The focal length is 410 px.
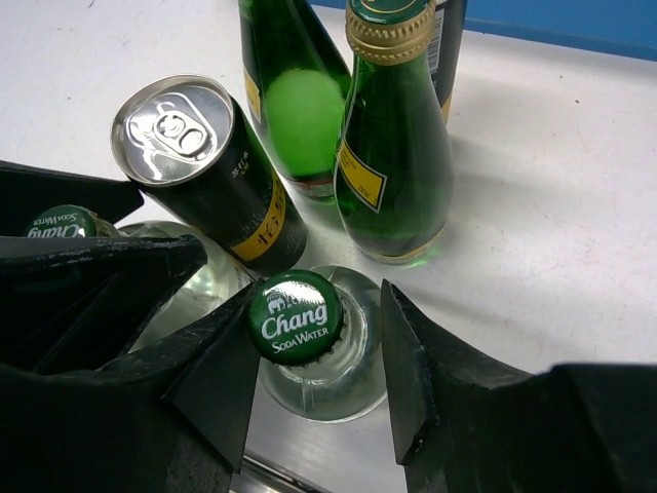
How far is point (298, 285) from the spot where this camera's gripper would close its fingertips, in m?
0.035

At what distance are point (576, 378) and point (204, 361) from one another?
7.1cm

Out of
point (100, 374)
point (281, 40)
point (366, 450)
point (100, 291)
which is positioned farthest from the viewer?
point (366, 450)

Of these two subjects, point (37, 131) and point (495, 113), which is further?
point (37, 131)

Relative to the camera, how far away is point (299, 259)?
29.6 centimetres

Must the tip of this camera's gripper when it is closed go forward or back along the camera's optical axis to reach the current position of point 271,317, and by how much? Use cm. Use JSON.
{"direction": "back", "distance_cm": 3.8}

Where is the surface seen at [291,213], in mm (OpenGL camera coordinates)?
(-28, 19, -251)

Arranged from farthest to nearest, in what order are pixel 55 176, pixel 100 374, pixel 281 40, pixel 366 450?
pixel 366 450 > pixel 281 40 > pixel 55 176 > pixel 100 374

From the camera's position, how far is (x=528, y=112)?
0.309 m

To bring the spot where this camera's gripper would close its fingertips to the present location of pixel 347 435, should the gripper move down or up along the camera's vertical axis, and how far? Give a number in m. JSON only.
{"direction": "down", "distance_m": 0.101}

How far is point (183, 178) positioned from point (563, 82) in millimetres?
301

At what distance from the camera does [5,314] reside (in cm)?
10.9

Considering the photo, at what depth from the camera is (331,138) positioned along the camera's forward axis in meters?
0.237

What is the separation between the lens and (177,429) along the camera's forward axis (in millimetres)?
72

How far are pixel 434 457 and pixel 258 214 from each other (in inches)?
6.24

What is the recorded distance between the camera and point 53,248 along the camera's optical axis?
0.112 meters

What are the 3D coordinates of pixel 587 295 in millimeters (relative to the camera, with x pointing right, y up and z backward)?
(162, -33, -258)

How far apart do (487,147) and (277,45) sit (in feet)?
0.607

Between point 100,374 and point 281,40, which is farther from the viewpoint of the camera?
point 281,40

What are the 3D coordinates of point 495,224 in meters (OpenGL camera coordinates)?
(0.111, 0.014, -0.284)

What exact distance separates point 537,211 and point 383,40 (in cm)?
20.7

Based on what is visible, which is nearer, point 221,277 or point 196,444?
point 196,444

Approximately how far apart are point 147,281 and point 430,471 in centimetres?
11.2

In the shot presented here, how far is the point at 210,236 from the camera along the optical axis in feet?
0.671

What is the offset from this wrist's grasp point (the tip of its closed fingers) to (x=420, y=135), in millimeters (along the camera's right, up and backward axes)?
(40, 64, -17)

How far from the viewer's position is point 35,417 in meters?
0.044

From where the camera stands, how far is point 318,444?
253 mm
